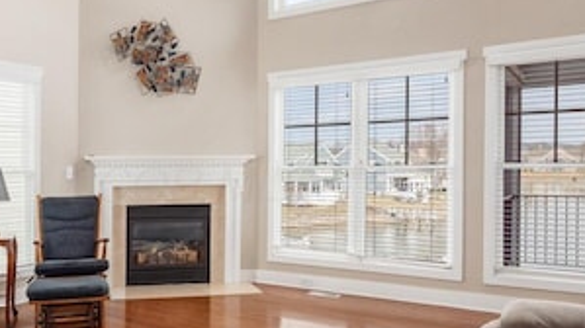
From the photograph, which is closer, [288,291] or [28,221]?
[28,221]

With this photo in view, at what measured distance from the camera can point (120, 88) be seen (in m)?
5.72

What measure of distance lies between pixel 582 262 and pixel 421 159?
1.54 m

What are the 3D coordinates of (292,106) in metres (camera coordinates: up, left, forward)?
(0.61, 0.04, 6.43)

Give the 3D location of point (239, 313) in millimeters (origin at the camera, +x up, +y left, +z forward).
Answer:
(-1281, 467, 5016)

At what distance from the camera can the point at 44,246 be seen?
4.52m

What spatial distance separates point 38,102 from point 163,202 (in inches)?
63.1

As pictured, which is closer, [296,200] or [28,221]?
[28,221]

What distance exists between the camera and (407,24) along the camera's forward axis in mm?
5844

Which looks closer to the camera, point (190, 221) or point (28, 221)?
point (28, 221)

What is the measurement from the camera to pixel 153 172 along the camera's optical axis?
19.0 feet

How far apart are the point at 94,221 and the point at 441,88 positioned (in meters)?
3.36

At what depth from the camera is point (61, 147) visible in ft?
17.3

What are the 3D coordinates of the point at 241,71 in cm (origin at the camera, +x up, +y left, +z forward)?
(99, 57, 639)

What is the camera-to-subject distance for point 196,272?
20.0 feet

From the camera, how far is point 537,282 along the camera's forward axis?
17.6 feet

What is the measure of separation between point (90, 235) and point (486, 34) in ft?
12.6

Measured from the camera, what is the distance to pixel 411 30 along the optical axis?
229 inches

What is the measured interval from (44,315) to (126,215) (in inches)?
67.6

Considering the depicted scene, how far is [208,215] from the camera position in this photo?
6142 mm

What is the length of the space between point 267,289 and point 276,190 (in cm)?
110
